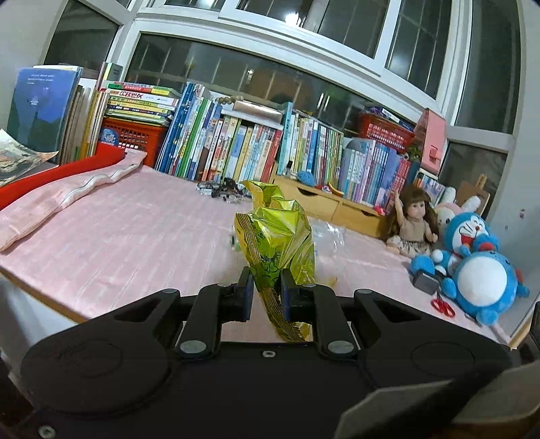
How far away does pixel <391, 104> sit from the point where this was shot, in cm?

92.0 cm

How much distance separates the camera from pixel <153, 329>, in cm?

6.3 cm

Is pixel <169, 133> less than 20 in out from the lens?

no

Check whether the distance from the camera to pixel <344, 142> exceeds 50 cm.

yes

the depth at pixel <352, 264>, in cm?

55.7 cm

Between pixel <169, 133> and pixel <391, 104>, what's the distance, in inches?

34.8 in

